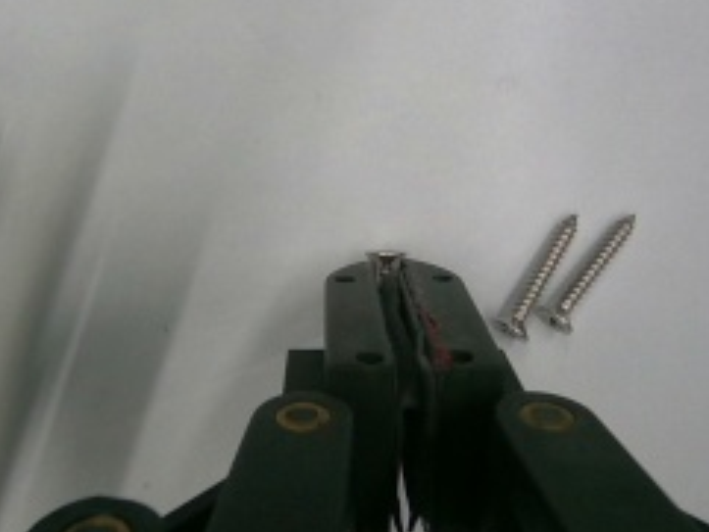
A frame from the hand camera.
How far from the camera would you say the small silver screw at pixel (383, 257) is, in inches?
approximately 4.4 in
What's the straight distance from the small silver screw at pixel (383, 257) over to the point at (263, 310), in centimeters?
approximately 2.3 cm
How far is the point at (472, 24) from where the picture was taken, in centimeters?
approximately 11.4 cm
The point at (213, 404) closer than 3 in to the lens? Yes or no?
no
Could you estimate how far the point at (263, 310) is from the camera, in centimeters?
approximately 11.1 cm
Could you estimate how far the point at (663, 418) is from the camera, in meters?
approximately 0.114 m
